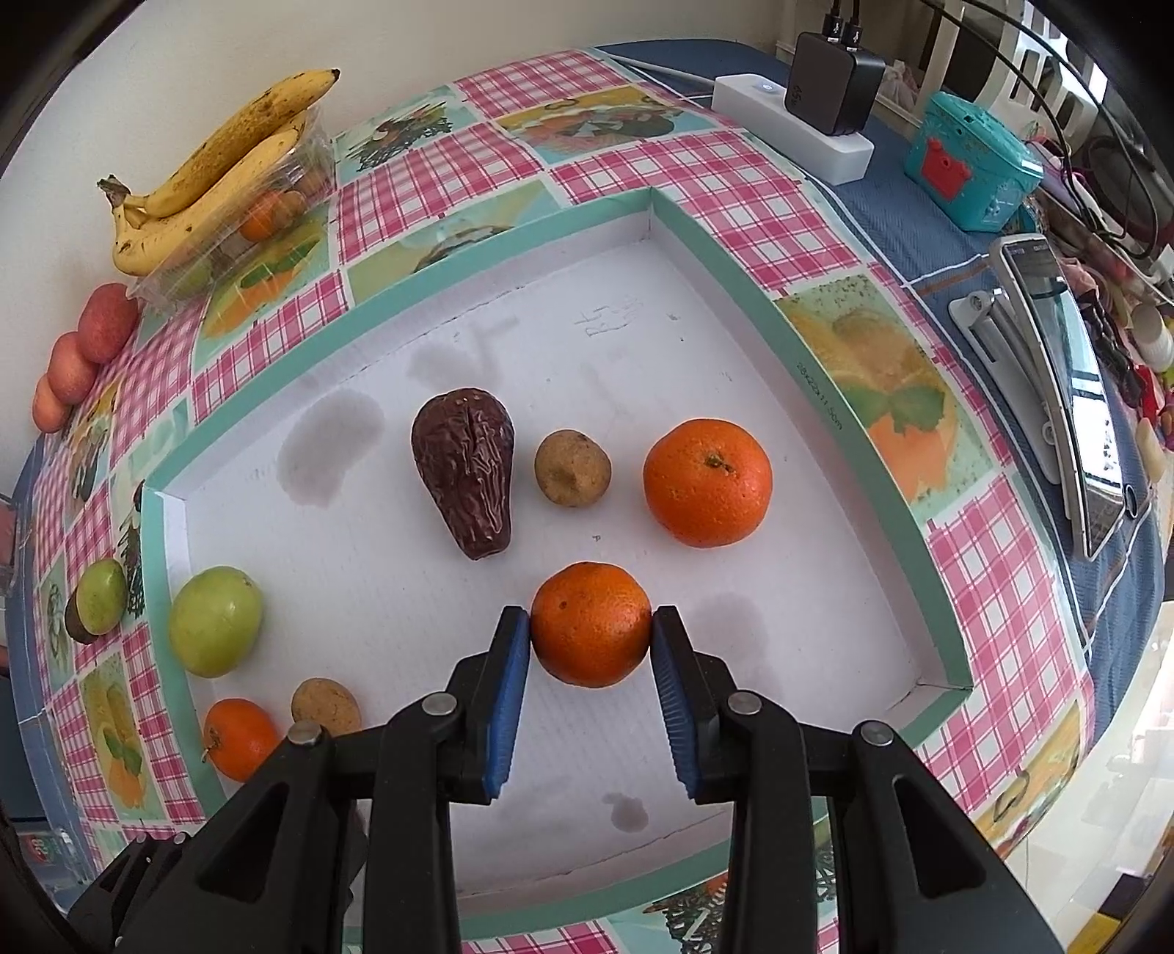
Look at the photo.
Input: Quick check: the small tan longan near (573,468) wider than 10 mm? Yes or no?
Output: yes
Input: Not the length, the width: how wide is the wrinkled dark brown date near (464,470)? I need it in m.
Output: 0.028 m
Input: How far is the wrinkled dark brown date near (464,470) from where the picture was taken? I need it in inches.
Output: 5.0 in
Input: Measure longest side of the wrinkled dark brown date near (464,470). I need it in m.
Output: 0.052 m
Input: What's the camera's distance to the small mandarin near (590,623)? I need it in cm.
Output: 10.5 cm
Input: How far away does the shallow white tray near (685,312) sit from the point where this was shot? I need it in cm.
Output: 16.3 cm
